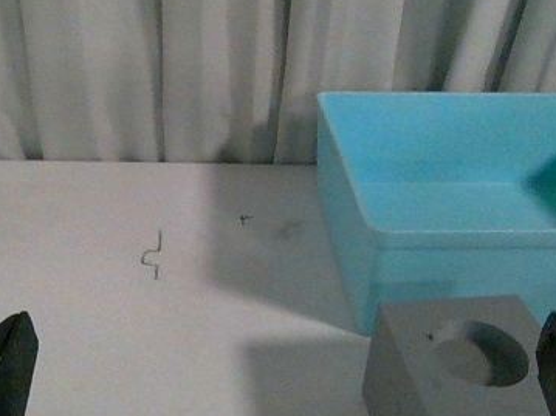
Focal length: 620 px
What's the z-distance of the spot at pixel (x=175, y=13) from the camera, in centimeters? 55.4 cm
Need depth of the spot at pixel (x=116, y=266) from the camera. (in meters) 0.522 m
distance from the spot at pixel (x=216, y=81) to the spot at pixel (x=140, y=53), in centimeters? 7.9 cm
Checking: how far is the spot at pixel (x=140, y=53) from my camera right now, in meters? 0.585 m
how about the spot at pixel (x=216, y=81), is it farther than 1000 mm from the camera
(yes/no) No
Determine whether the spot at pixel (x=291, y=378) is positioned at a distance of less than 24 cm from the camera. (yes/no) No
